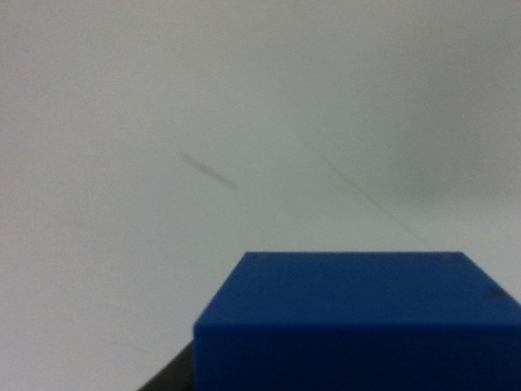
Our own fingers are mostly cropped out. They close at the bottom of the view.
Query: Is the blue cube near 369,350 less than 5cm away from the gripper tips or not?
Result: Yes.
